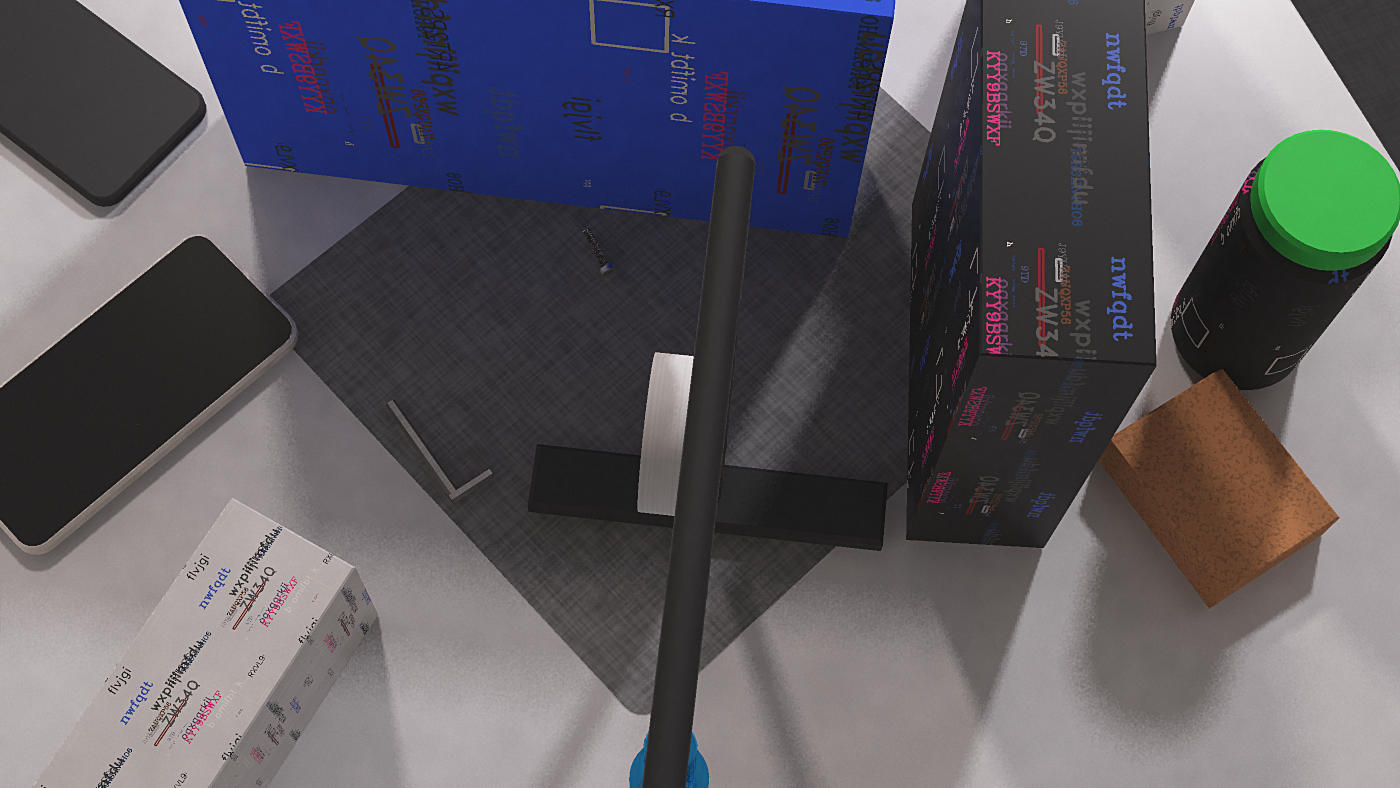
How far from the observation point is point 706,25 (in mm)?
795

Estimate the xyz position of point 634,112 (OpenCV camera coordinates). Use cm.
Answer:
(-2.9, -12.3, 86.7)

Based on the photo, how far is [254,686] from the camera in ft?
2.605

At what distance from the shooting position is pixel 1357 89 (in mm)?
1795

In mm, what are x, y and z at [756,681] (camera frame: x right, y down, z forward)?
(25, 127, 875)

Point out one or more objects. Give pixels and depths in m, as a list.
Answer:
- hex key [432, 460]: 0.904 m
- bolt [599, 254]: 0.943 m

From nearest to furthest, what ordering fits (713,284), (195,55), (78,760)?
(713,284) < (78,760) < (195,55)

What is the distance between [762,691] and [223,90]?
361 mm

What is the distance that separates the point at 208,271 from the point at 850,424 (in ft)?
1.013

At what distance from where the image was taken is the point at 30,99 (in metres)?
0.965

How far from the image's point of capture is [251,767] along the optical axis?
2.682 ft

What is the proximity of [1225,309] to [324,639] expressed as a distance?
0.412 m

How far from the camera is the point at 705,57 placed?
2.684 ft

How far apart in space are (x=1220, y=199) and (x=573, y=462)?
342 mm

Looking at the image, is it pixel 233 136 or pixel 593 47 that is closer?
pixel 593 47

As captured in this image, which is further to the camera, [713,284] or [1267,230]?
[1267,230]

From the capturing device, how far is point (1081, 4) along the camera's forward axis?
0.752m

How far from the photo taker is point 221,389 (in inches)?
35.86
